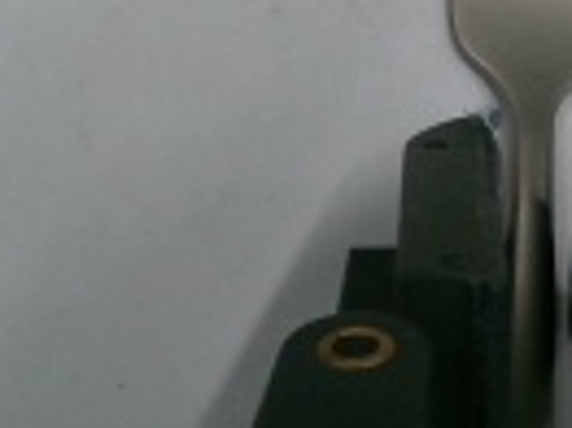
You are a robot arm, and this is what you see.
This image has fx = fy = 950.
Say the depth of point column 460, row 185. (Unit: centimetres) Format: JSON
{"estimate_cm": 8.6}

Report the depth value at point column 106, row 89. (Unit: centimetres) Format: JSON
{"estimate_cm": 12.6}

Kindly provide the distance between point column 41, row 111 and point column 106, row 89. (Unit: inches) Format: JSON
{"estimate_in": 0.3}

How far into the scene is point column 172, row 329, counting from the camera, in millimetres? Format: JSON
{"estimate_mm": 113}

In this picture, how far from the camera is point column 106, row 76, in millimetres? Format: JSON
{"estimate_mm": 127}

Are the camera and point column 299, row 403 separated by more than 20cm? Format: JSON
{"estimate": false}

